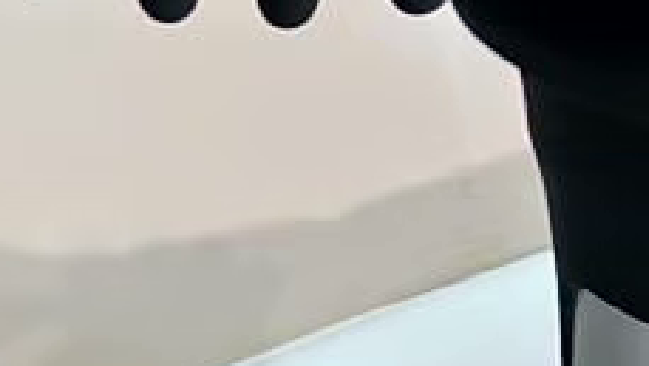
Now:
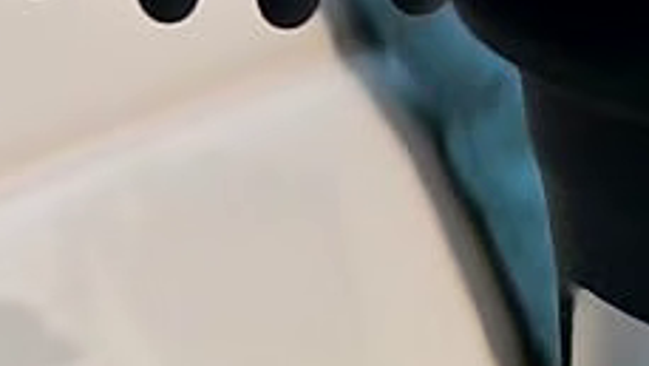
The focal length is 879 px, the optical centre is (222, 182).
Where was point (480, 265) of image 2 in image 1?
out of view
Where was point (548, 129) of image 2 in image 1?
on the gripper
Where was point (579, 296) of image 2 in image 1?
on the gripper
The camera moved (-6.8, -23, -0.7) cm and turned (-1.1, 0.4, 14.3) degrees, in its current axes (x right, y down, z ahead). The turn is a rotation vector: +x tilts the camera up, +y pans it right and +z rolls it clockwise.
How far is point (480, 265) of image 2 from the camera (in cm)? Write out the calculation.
In image 1: out of view, so can't triangulate
Estimated depth ~ 38.8 cm
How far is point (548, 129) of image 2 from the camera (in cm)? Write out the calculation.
In image 1: it moves with the camera, so can't triangulate
Estimated depth ~ 6.3 cm
